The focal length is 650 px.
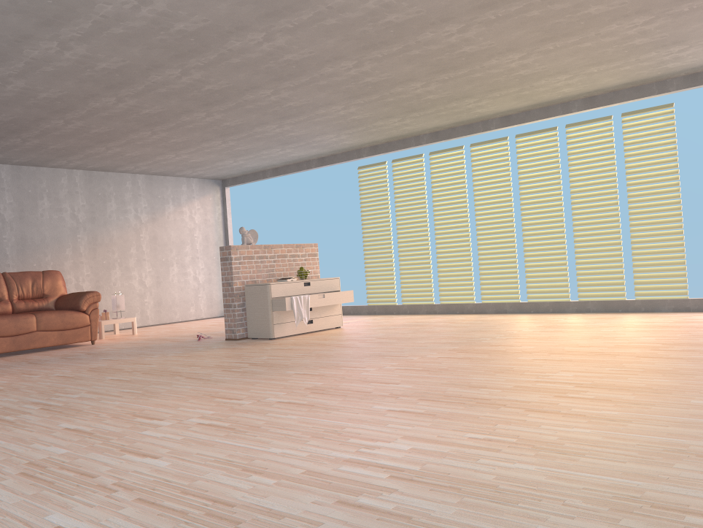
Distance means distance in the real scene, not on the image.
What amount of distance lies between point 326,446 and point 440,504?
798mm

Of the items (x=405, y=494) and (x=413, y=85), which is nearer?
(x=405, y=494)

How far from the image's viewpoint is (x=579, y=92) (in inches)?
282

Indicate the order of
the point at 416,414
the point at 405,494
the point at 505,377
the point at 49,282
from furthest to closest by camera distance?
the point at 49,282 → the point at 505,377 → the point at 416,414 → the point at 405,494

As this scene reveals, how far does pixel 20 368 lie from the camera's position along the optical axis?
5.98 meters

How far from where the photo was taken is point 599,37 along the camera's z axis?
5372mm

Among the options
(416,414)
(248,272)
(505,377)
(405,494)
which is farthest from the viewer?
(248,272)

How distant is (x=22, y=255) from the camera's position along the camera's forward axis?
29.5 feet

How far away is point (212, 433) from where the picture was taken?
2.96 meters

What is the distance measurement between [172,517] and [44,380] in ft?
12.0

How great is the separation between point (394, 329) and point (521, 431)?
4.51 m

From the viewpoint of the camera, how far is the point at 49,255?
927cm

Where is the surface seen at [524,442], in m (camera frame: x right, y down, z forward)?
(0.66, 0.68, 2.47)

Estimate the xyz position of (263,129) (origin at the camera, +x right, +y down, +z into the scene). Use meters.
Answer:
(-1.07, -1.64, 7.88)

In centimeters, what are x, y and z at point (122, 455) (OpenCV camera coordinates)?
(-96, 80, 269)

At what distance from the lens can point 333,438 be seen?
8.94 ft

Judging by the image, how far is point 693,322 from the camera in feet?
19.4

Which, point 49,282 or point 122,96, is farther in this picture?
point 49,282

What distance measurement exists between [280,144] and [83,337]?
11.7 feet

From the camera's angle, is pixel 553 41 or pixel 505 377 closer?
pixel 505 377

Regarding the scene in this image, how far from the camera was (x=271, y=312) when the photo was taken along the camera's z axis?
6.96 m

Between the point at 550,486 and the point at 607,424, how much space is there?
0.79 metres

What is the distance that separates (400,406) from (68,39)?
3.49m
